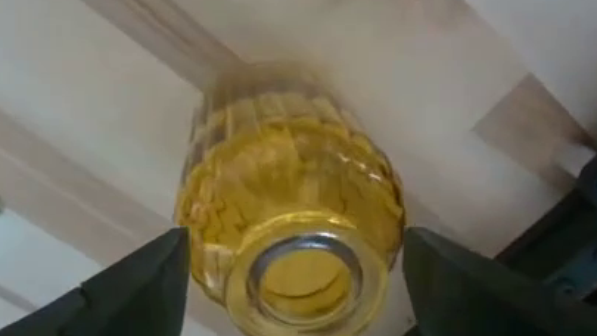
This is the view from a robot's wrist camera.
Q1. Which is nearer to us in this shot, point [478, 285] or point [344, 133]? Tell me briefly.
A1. Looks like point [478, 285].

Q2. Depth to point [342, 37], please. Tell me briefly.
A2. That's 7 inches.

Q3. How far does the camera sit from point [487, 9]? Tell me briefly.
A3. About 7 inches.

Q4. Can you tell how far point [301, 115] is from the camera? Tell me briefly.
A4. Close to 5 inches.

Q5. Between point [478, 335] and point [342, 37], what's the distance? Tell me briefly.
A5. Roughly 5 inches in a straight line.

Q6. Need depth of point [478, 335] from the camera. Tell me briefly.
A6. Looks like 3 inches.

